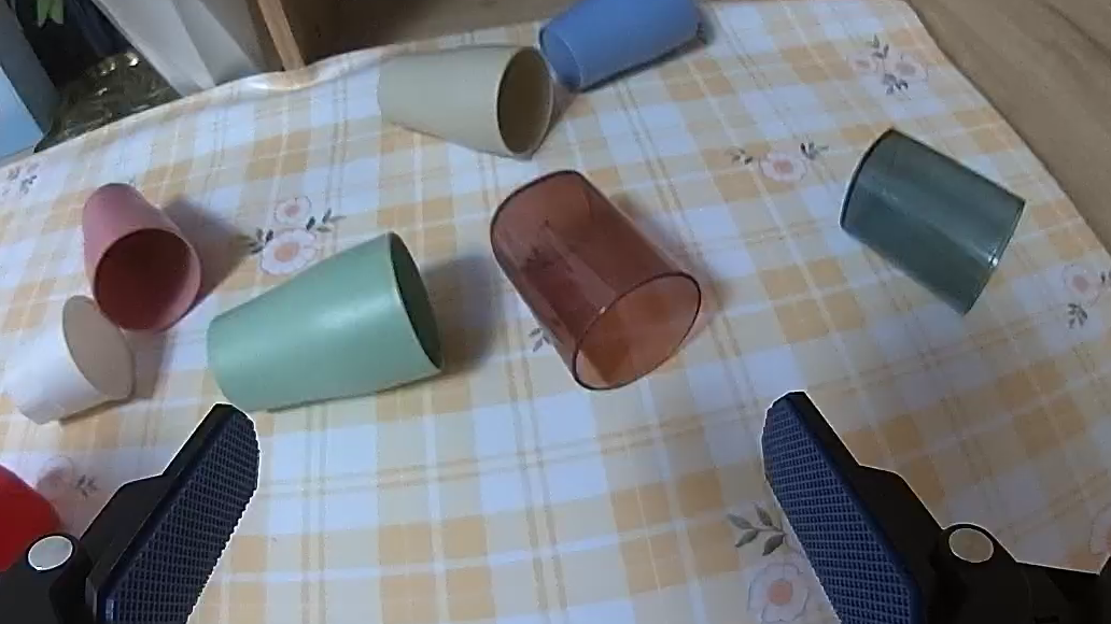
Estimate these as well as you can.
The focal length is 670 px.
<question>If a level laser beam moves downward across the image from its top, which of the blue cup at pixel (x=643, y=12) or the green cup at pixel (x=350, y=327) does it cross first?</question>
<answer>the blue cup</answer>
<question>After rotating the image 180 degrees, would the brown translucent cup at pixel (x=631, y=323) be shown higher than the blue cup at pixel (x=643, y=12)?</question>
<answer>yes</answer>
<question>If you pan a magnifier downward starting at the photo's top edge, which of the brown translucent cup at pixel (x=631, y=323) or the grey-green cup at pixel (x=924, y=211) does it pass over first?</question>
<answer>the grey-green cup</answer>
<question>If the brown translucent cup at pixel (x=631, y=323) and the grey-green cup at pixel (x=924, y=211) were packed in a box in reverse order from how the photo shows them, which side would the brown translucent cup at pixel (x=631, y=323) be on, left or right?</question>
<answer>right</answer>
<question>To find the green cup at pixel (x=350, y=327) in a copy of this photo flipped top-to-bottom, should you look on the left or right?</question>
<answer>left</answer>
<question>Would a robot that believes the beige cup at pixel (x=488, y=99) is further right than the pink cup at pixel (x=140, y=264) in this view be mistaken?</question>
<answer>no</answer>
